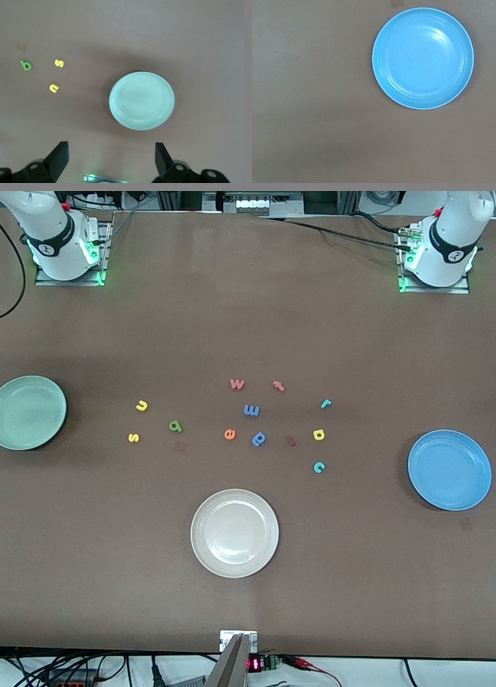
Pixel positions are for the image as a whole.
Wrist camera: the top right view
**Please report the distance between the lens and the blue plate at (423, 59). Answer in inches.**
About 21.4 inches.

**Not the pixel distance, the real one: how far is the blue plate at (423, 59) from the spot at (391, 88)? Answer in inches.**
About 3.4 inches.

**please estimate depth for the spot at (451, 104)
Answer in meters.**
About 0.555 meters.

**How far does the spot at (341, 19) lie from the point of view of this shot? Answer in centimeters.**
About 56.1 centimeters.

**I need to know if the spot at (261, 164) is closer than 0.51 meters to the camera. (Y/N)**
N.

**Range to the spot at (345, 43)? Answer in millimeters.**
About 568 millimeters.

